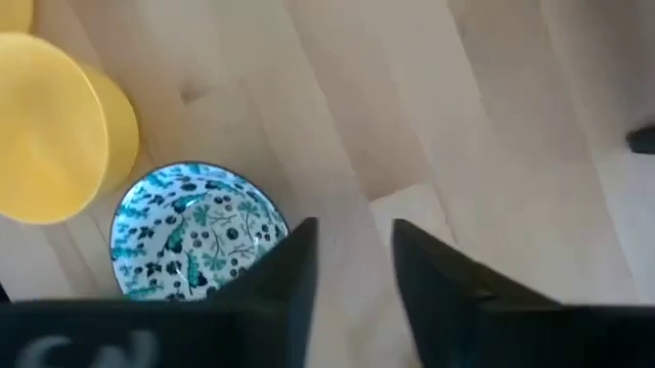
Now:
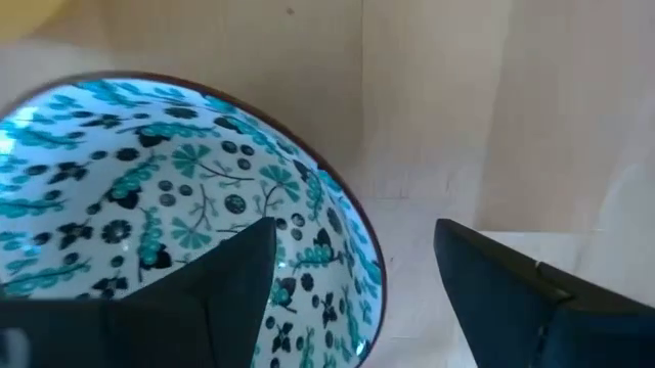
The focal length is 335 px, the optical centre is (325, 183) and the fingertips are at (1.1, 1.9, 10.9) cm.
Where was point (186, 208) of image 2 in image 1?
[208, 245]
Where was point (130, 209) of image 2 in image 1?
[179, 253]
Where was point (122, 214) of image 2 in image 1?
[175, 257]
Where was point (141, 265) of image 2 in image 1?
[190, 285]
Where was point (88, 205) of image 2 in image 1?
[157, 252]
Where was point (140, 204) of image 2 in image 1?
[183, 249]
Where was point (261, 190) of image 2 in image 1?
[242, 219]
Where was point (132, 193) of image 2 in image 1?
[178, 243]
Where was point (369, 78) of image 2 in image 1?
[283, 158]
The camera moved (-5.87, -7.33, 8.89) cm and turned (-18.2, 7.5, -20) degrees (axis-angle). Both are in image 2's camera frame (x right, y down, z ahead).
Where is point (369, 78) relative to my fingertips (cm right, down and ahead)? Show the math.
Same point in image 1: (283, 158)
Lens distortion: small
With the camera's turn undone = (283, 158) rotated by (18.2, -7.5, 20) degrees = (265, 21)
Disparity in x = 265 − 369 = -104 px
Pixels from centre = 265 − 325 = -60 px
Depth = (focal length × move right − pixels from centre × move ahead) / disparity = (335 × (-5.87) − (-60) × 8.89) / (-104) = (-1966.45 − (-533.4)) / (-104) = -1433.05 / (-104) = 13.8 cm
Right of the camera = (x − centre x) × depth / focal length = (369 − 325) × 13.8 / 335 = 1.8 cm
Down from the camera = (y − centre y) × depth / focal length = (78 − 183) × 13.8 / 335 = -4.3 cm
From the fingertips = (right, down, depth) − fingertips = (1.8, -4.3, 13.8) − (1.1, 1.9, 10.9) = (0.7, -6.2, 2.9) cm
Is that point where the fingertips would close? no
